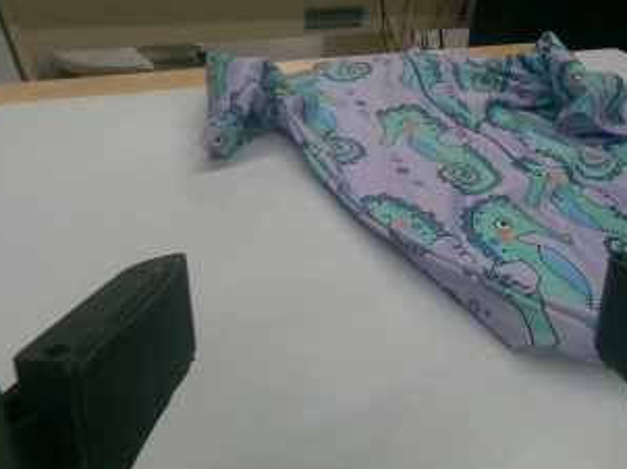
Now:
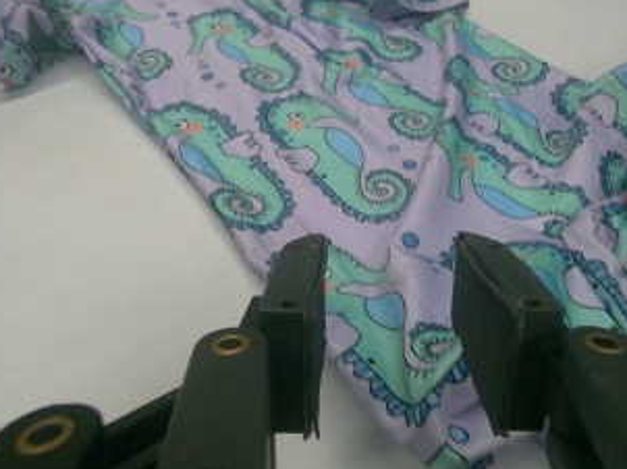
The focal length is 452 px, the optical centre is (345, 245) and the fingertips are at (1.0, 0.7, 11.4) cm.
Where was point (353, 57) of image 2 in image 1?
[553, 169]
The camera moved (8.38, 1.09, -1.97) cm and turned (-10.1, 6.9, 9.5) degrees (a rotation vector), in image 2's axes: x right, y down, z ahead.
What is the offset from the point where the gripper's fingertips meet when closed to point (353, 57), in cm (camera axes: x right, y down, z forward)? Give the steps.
Same point in image 1: (553, 169)
Lens distortion: small
Without the rotation = (553, 169) rotated by (10.1, -6.9, -9.5) degrees = (477, 60)
Shift in x = 477 − 353 = 124 px
Pixels from centre = 477 − 345 = 132 px
Depth = (focal length × move right − pixels from centre × move ahead) ÷ shift = (452 × 8.38 − 132 × (-1.97)) ÷ 124 = (3787.76 − (-260.04)) ÷ 124 = 4047.8 ÷ 124 = 32.6 cm
Right of the camera = (x − centre x) × depth ÷ focal length = (353 − 345) × 32.6 ÷ 452 = 0.6 cm
Down from the camera = (y − centre y) × depth ÷ focal length = (57 − 245) × 32.6 ÷ 452 = -13.6 cm
From the fingertips = (right, down, depth) − fingertips = (0.6, -13.6, 32.6) − (1.0, 0.7, 11.4) = (-0.4, -14.3, 21.2) cm
Would the fingertips close on that exact spot? no
